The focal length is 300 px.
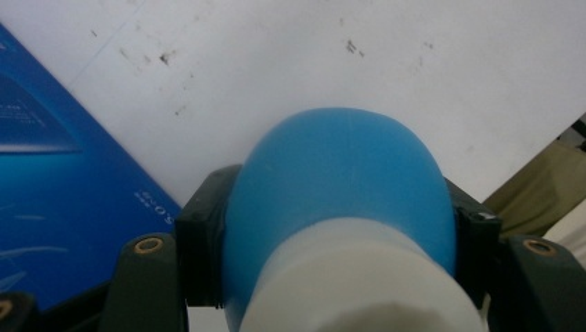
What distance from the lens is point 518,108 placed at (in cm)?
23.2

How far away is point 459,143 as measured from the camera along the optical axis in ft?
0.78

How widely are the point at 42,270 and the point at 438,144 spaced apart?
0.25m

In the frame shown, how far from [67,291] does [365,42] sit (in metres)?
0.23

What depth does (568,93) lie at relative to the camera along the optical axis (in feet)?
0.76

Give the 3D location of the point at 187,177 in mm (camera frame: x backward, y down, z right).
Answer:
(-243, 9, -86)

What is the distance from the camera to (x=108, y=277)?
0.14 metres

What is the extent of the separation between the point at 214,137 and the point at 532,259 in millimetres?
213

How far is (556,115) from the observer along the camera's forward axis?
23.2 centimetres

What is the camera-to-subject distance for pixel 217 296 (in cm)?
7.9

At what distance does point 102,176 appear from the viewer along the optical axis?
19.4cm

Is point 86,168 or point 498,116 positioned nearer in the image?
point 86,168

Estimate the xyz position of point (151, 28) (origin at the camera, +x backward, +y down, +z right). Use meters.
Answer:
(-0.231, -0.107, -0.110)

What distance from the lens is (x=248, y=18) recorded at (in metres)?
0.23

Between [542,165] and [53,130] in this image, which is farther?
[542,165]

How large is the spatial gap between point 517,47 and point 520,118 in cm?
5.4

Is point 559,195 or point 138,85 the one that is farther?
point 559,195

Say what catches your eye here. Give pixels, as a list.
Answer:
- bottle [339, 187]
